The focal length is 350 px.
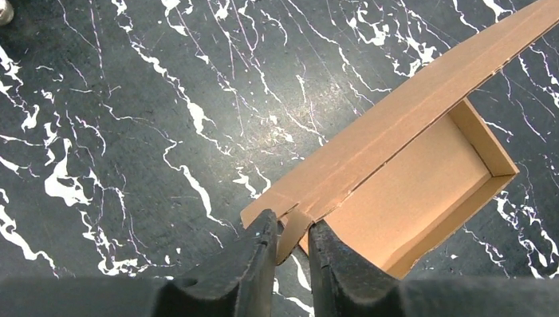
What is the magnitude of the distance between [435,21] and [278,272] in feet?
0.961

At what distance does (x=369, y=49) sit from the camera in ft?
1.108

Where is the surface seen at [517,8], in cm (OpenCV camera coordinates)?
(25.4, -16.0, 35.9)

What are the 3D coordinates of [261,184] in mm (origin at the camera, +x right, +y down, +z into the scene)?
(-15, 24, 313)

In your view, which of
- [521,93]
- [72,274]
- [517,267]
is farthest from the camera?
[521,93]

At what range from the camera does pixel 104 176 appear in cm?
30.1

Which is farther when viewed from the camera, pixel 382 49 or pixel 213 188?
pixel 382 49

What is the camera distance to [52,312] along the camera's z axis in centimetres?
3.2

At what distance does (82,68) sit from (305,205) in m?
0.269

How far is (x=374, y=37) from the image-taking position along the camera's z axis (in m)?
0.340

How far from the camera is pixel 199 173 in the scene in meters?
0.309

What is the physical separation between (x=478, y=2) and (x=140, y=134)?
36.3 cm

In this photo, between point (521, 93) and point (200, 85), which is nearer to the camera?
point (200, 85)

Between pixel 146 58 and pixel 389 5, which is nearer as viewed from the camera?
pixel 146 58

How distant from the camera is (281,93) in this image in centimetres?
32.4

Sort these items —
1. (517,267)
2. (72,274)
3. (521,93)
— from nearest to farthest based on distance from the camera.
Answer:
(72,274) < (517,267) < (521,93)

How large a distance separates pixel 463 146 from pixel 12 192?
1.339 feet

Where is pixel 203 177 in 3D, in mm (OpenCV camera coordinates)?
(-67, 17, 309)

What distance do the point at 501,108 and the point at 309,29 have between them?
0.214 m

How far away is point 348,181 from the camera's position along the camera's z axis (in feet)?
0.442

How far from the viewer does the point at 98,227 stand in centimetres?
29.6

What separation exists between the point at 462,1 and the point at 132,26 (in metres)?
0.326

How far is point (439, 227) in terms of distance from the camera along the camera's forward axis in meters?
0.318
